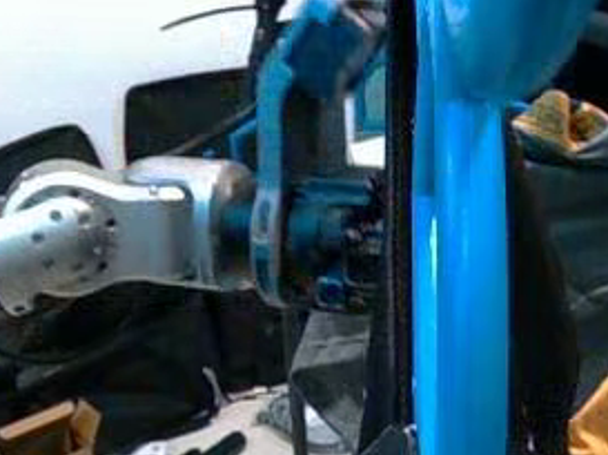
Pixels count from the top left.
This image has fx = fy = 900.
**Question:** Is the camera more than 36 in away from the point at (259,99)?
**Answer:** no

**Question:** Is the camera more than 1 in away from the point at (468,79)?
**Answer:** yes

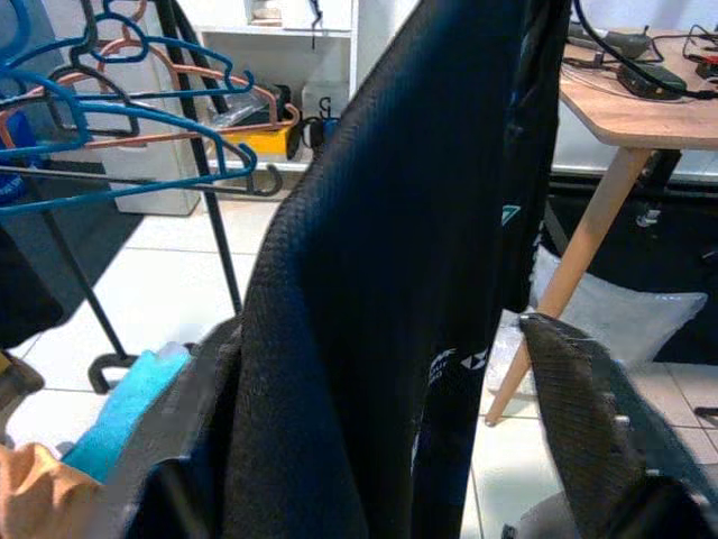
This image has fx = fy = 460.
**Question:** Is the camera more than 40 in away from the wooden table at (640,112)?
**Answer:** no

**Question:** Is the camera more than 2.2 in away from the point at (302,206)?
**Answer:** yes

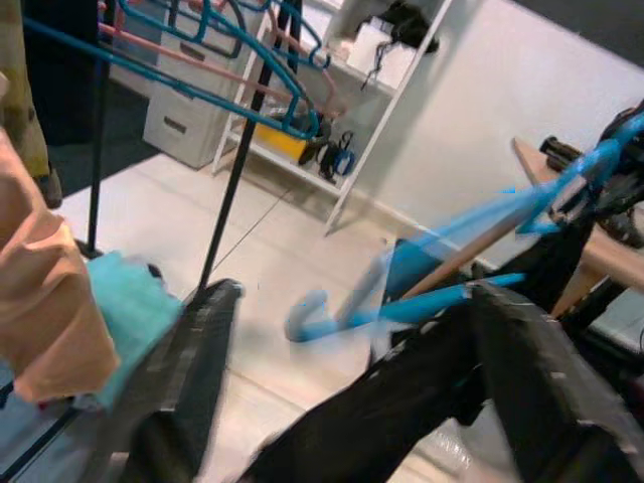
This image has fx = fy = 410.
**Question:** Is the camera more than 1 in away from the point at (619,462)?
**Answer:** yes

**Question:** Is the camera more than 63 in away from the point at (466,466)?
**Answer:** no

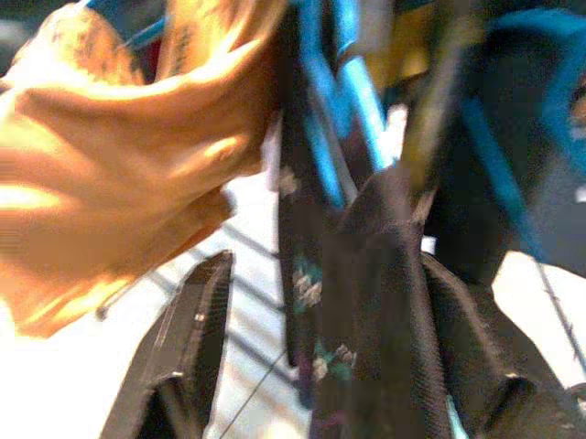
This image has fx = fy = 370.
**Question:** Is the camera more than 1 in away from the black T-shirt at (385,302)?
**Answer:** yes

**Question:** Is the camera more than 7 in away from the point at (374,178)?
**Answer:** no

